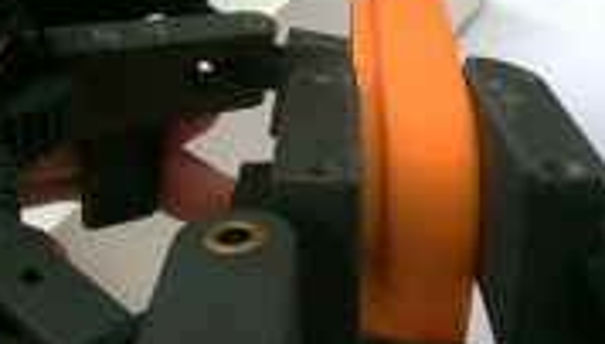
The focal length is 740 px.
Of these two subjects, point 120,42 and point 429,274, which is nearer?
point 429,274

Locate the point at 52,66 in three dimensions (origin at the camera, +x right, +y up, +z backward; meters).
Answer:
(-0.046, 0.020, -0.139)

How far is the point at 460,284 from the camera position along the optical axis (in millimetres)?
91

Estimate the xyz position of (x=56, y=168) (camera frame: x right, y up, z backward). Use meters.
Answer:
(-0.050, 0.001, -0.156)

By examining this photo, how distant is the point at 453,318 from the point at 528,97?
0.03 meters

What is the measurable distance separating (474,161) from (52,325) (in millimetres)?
54

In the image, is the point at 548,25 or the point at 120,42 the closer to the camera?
the point at 120,42

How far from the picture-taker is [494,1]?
41.1 cm

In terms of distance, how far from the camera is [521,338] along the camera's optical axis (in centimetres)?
8.0

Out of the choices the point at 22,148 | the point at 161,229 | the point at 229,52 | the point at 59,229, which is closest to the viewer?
the point at 22,148

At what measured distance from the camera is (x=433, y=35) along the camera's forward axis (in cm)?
10.7

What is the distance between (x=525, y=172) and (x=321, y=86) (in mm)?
33

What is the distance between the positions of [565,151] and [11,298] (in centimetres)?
6.8

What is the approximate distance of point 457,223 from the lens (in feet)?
0.29

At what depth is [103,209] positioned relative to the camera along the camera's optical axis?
0.546 feet

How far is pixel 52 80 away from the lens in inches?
5.43

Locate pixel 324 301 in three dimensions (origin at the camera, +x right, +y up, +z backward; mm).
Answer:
(2, -13, -76)

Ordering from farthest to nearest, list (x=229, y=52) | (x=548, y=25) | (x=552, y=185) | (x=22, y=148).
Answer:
1. (x=548, y=25)
2. (x=229, y=52)
3. (x=22, y=148)
4. (x=552, y=185)

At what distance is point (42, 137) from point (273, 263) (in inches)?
3.32

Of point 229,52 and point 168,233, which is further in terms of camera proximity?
point 168,233

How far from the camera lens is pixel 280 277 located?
66 mm

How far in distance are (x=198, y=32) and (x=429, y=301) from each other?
85 millimetres

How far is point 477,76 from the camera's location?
0.10 metres
